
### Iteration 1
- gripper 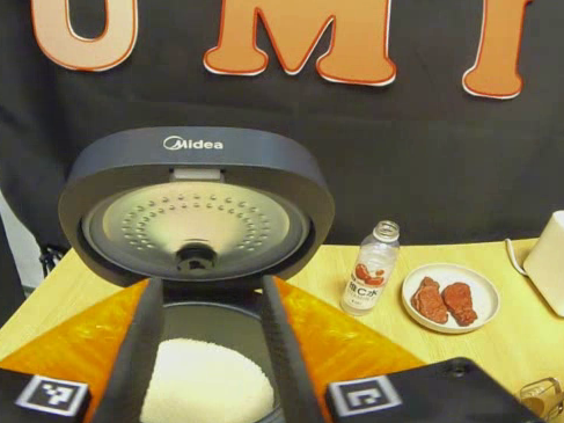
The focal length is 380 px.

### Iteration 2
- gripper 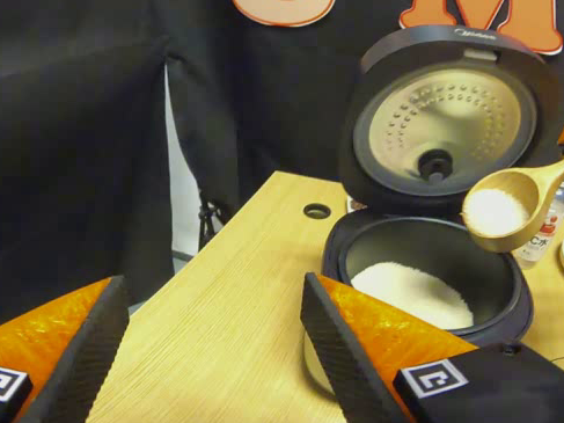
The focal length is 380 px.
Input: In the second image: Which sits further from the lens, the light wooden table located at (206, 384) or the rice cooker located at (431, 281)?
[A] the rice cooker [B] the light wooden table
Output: [A] the rice cooker
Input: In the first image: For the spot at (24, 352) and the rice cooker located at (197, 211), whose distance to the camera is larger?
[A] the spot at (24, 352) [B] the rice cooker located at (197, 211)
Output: [B] the rice cooker located at (197, 211)
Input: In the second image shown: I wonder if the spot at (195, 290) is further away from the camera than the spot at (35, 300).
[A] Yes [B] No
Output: [B] No
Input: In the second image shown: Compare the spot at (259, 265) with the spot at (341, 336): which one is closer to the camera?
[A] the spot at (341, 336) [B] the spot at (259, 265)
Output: [A] the spot at (341, 336)
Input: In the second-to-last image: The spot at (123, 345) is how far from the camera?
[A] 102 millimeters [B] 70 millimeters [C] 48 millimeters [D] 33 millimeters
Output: [A] 102 millimeters
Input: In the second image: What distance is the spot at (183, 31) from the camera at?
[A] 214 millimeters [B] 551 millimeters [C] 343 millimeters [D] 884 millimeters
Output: [D] 884 millimeters
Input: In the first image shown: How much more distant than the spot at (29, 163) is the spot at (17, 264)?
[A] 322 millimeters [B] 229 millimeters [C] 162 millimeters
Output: [B] 229 millimeters
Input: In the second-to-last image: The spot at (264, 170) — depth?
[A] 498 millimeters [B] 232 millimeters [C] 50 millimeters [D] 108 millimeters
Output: [B] 232 millimeters
